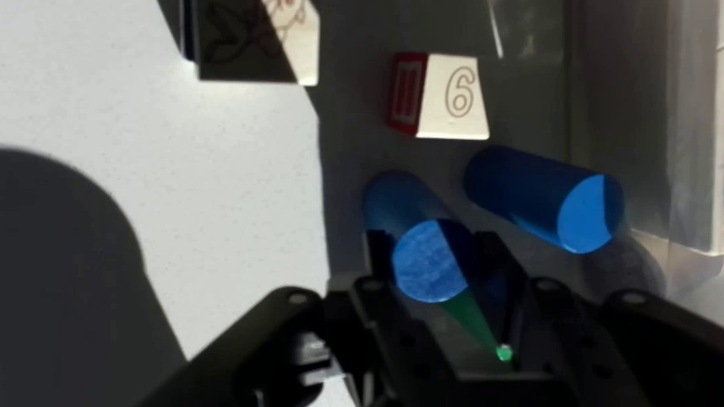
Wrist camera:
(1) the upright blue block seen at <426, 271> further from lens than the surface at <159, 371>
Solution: No.
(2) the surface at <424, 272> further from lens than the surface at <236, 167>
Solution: No.
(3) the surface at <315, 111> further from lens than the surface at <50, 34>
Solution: Yes.
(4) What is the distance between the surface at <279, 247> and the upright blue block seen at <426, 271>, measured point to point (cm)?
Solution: 7.0 cm.
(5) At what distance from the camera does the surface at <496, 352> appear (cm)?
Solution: 18.2 cm.
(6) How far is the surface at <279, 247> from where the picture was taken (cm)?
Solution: 20.5 cm.
